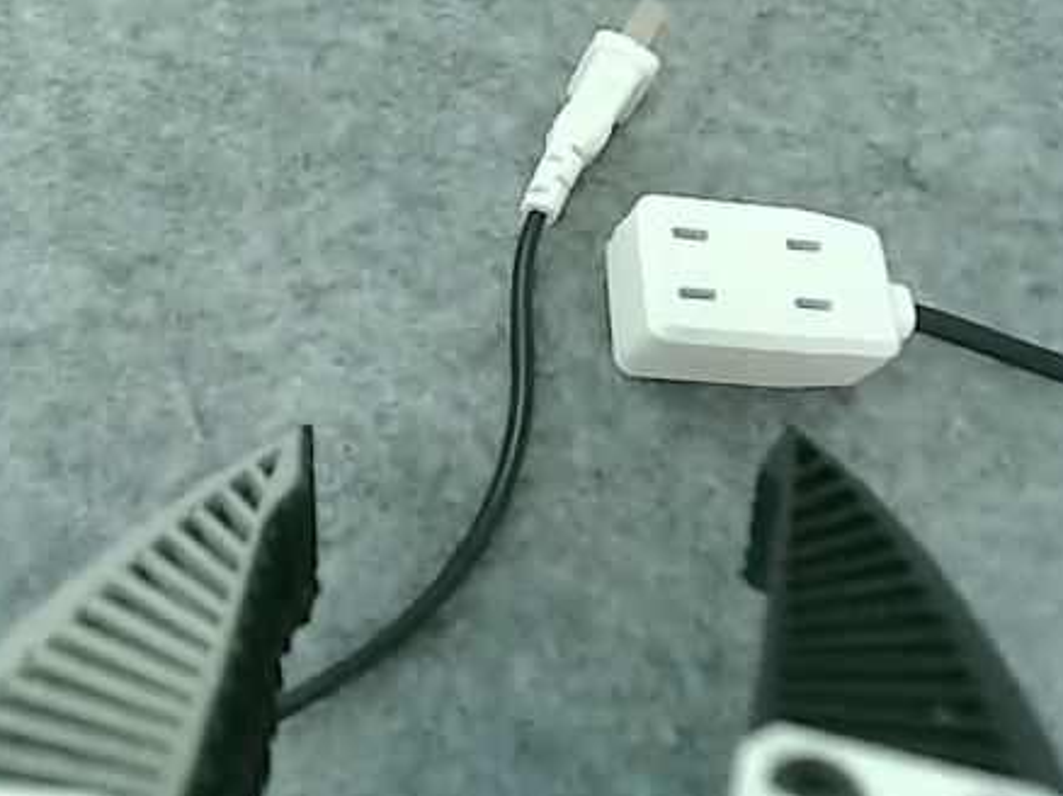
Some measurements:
How wide must the gripper open to fit around the white outlet block in inches?
1.2
how long the white outlet block in real life
(in inches)
2.2
What's the camera's distance to the white outlet block in inches?
7.3
Looking at this photo, what's the depth of the loose white two-prong plug in inches?
8.2
